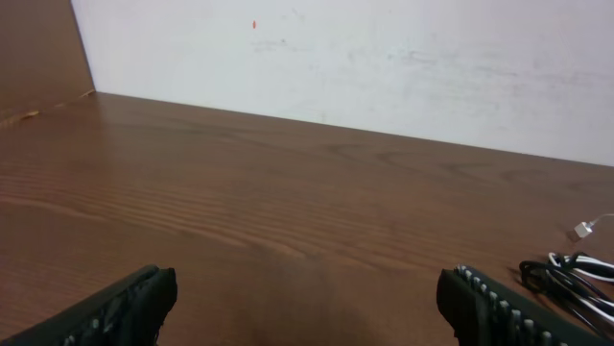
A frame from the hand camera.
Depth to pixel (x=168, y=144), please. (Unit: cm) 49.3
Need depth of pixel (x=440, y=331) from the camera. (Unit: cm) 26.6
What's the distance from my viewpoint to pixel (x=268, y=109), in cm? 61.9
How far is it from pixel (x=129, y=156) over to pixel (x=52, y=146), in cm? 11.8
